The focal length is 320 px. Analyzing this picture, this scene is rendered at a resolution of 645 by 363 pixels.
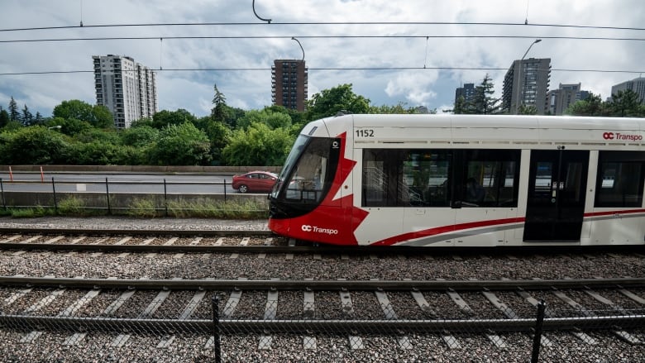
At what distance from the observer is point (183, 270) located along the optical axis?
6.45 m

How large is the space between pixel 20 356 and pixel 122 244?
4236mm

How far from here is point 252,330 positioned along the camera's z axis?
14.0 feet

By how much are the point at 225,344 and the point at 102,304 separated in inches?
102

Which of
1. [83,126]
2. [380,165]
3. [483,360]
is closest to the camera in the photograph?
[483,360]

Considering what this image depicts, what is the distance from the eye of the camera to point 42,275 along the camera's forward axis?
6215 millimetres

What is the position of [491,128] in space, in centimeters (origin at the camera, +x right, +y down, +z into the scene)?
(364, -114, 692)

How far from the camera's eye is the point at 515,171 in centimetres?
700

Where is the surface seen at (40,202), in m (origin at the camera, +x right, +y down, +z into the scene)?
(-10.98, 0.81, 12.52)

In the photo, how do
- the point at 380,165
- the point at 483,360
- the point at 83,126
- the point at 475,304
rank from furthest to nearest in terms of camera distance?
the point at 83,126 → the point at 380,165 → the point at 475,304 → the point at 483,360

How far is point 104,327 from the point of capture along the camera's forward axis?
4332mm

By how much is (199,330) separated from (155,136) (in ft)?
150

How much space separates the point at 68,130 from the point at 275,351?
268ft

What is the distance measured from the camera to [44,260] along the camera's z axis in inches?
278

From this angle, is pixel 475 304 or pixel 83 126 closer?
pixel 475 304

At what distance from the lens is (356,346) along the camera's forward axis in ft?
13.2

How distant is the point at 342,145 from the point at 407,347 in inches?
159

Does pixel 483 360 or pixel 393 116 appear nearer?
pixel 483 360

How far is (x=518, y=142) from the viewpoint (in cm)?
693

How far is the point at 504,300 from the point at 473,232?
76.1 inches

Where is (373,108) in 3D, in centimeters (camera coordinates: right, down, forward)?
(658, -941, 4153)

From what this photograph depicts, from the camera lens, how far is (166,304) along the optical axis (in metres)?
5.14

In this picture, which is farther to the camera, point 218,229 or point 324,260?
point 218,229
